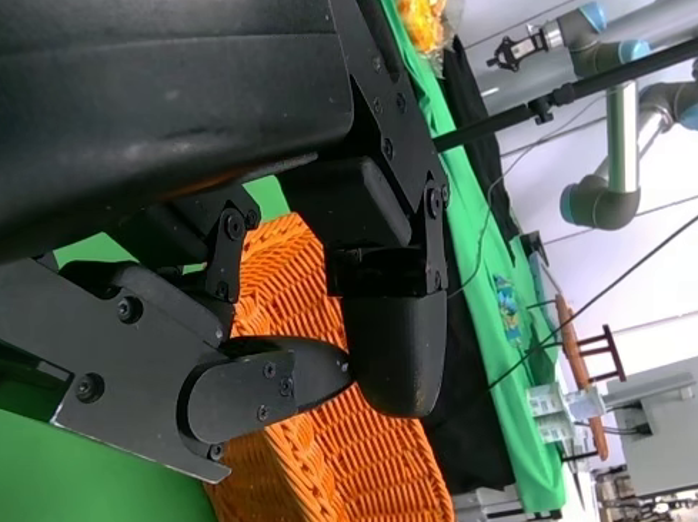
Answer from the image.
distance camera the basket at <356, 478>
A rough figure will do. Write unknown for anything that's not in the picture.
Answer:
18 in
How far would I have to move to get from point <500, 221> to point <585, 404> in a straight line? A rough figure will do.
Answer:
18 in
